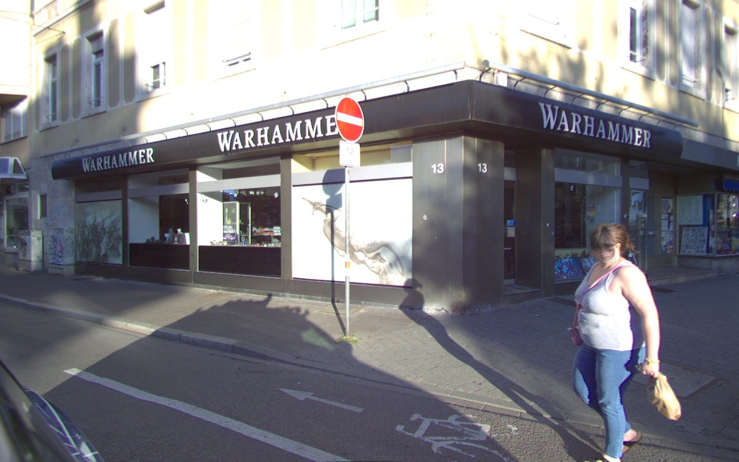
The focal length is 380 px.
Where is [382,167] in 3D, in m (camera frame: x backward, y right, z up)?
(-7.03, 0.33, 1.10)

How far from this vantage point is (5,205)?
53.2 feet

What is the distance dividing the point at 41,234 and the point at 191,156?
31.7 feet

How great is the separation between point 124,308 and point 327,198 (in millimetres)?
4709

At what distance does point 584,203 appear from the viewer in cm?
1063

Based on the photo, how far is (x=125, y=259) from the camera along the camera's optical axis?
36.7ft

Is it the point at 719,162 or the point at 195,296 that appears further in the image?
the point at 719,162

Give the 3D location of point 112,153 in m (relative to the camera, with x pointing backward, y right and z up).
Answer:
(-10.61, -6.95, 2.05)

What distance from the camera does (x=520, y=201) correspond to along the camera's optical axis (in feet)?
25.5

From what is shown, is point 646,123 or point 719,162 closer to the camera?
point 646,123

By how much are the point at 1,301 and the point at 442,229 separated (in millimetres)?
10416

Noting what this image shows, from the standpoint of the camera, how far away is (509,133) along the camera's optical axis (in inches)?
267

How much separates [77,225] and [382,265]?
11.4m

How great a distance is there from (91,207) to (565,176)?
13652 mm

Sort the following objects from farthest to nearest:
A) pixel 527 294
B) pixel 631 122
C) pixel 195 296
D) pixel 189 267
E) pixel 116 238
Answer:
pixel 116 238, pixel 189 267, pixel 195 296, pixel 631 122, pixel 527 294

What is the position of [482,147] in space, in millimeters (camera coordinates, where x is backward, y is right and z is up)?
(-6462, 2002, 1346)

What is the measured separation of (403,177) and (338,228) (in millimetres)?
1684

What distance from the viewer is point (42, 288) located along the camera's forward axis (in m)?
10.5

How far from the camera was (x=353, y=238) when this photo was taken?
24.3 ft

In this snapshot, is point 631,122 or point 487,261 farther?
point 631,122

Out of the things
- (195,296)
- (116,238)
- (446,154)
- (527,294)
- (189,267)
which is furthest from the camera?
(116,238)

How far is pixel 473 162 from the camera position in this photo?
248 inches

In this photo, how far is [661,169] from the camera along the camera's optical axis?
1071 centimetres
